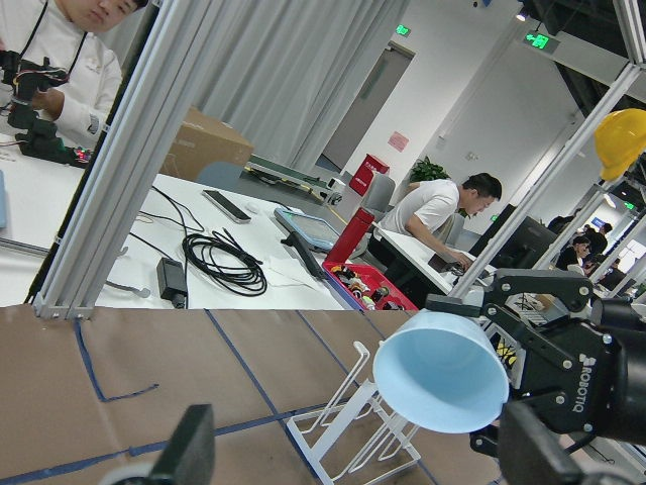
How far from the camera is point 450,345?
35.0cm

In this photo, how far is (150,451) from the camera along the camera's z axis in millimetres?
536

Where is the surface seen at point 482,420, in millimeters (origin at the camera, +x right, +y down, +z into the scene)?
(102, 114, 303)

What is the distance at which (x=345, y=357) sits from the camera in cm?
96.1

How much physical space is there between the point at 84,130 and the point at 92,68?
0.21 m

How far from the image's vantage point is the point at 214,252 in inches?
46.36

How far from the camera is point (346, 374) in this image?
907mm

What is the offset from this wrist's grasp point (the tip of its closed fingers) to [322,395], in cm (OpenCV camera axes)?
(-1.8, 20.3, 64.8)

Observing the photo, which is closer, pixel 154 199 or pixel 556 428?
pixel 556 428

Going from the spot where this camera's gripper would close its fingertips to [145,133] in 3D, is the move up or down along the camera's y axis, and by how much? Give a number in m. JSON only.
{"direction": "up", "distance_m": 0.182}

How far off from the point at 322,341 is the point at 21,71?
2.971ft

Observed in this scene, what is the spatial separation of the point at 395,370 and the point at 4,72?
46.14 inches

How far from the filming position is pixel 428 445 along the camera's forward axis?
866 mm

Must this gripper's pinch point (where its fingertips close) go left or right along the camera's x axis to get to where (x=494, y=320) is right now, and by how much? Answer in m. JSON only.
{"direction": "right", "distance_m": 0.110}

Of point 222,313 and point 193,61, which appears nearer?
point 193,61

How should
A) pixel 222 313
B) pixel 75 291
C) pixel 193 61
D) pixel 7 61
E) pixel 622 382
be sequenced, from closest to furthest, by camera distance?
pixel 622 382 → pixel 193 61 → pixel 75 291 → pixel 222 313 → pixel 7 61

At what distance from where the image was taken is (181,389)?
2.096ft

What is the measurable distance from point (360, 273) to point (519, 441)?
150.1 centimetres

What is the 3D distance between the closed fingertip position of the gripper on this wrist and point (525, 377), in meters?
0.23

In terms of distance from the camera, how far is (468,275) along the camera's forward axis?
1468mm

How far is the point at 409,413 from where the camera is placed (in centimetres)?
33.4

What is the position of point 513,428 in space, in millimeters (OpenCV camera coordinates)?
(54, 53, 135)

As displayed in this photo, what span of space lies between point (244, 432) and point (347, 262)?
101.5 centimetres

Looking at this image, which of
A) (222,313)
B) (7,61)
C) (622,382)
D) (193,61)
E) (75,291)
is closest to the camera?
(622,382)

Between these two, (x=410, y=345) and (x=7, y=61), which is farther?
(x=7, y=61)

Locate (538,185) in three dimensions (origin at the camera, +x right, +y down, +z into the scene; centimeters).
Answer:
(61.9, -17.2, 136.0)

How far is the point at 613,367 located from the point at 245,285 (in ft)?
2.96
